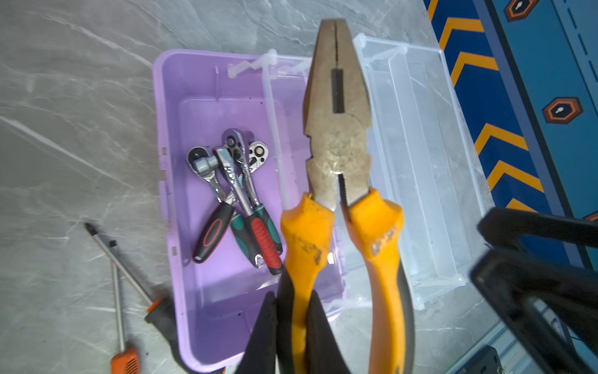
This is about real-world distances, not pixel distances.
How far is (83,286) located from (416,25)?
2.197 ft

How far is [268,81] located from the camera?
197mm

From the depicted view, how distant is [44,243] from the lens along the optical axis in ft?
0.66

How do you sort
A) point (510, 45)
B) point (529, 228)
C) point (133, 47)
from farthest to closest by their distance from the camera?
point (510, 45) > point (133, 47) > point (529, 228)

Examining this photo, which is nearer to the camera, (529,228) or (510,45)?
(529,228)

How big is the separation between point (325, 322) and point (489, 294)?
57 mm

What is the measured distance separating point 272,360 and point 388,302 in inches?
1.90

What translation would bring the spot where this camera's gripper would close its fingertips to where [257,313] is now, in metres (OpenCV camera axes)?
(-0.038, 0.085, 0.140)

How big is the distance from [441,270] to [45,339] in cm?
37.6

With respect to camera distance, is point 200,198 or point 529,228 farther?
point 200,198

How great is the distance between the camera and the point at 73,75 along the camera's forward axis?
0.756 ft

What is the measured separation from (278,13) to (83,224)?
368 mm

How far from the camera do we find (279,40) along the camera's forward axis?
1.068 feet

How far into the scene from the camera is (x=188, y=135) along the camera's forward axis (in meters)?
0.26

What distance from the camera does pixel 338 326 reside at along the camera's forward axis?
0.931 feet

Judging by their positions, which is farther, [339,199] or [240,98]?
[240,98]

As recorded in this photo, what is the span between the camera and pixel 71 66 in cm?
23.1

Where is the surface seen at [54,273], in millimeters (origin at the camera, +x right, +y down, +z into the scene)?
(-227, 81, 200)

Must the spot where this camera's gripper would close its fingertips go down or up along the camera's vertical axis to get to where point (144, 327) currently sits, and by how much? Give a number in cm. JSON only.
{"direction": "down", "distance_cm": 8.9}

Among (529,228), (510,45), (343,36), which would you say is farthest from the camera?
(510,45)

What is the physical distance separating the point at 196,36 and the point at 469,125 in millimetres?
604

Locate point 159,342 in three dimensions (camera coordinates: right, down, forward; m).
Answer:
(-0.138, 0.156, 0.218)

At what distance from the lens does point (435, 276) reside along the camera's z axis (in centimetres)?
20.9

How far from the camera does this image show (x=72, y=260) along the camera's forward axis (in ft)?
0.68

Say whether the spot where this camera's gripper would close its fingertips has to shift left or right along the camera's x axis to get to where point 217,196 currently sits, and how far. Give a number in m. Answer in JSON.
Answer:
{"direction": "left", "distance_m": 0.087}

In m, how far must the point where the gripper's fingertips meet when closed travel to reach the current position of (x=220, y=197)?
0.18

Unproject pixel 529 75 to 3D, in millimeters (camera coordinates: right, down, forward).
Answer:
(457, -194, 402)
